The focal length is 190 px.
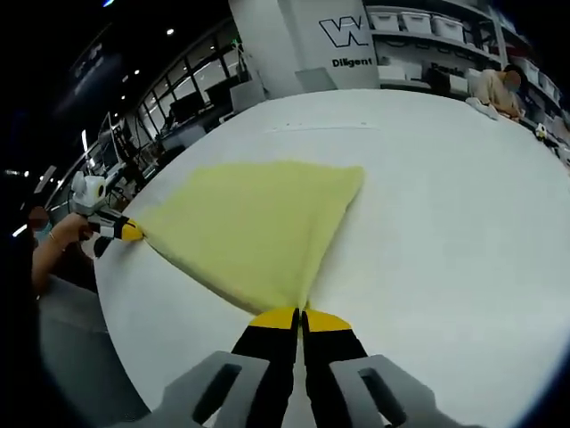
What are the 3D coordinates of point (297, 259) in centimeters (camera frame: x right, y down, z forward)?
(0.1, 3.1, 16.0)

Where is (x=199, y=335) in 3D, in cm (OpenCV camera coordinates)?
(-8.9, 10.4, 13.6)

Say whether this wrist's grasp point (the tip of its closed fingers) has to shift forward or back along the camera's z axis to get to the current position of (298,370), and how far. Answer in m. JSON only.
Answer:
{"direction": "back", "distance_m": 0.025}

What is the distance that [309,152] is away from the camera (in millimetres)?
314

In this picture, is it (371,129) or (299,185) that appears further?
(371,129)

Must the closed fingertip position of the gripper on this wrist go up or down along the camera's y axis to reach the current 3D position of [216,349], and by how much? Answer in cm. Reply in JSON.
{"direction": "down", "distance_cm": 5.3}

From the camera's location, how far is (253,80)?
1821 mm

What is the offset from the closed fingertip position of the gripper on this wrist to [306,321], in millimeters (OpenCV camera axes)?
(-5, -3, -37)

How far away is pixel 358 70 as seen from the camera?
170.3cm

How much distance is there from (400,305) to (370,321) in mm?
26

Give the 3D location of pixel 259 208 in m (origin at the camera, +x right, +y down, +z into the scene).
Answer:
(-0.043, -0.018, 0.223)

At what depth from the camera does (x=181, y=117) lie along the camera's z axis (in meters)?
2.082

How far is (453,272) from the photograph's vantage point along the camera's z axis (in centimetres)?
11.5

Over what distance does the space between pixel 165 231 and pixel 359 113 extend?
52.3 cm

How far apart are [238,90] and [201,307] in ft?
8.176

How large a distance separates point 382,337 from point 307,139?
0.360 meters

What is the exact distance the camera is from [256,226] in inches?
7.96

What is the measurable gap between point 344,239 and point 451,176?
7.59 inches

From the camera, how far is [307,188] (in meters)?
0.223

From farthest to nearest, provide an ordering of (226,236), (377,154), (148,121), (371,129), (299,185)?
1. (148,121)
2. (371,129)
3. (377,154)
4. (299,185)
5. (226,236)

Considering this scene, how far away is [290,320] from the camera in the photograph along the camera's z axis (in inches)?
3.46

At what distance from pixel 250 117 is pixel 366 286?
810 millimetres

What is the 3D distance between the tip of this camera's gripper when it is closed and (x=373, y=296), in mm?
49

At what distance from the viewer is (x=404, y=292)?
0.402 feet

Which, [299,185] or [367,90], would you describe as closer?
[299,185]

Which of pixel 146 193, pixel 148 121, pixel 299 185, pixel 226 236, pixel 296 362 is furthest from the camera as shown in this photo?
pixel 148 121

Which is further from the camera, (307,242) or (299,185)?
(299,185)
